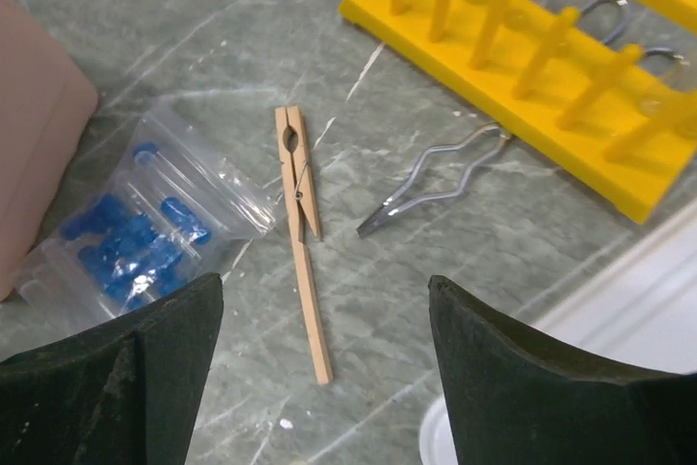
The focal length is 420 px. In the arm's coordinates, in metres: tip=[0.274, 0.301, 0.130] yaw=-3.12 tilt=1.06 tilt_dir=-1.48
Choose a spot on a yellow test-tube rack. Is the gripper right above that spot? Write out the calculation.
Yellow test-tube rack: pixel (561, 87)
Where the gripper would land: (353, 295)
Gap right in the image ≈ 0.129 m
Gap up in the image ≈ 0.122 m
Image right, in the arm's axes = (cos(yaw), sin(yaw)) = (cos(-3.12), sin(-3.12)) = (-1.000, -0.022)
Image up, in the arm's axes = (-sin(yaw), cos(yaw)) = (0.022, -1.000)
Move = gap right · image right + gap up · image up = 0.129 · (-1.000, -0.022) + 0.122 · (0.022, -1.000) = (-0.126, -0.125) m
Target = tip + move = (0.274, 0.301) + (-0.126, -0.125) = (0.148, 0.176) m
Distance to move = √((-0.126)² + (-0.125)²) = 0.177 m
Lined up (within 0.02 m)? 0.177 ≥ 0.02, so no
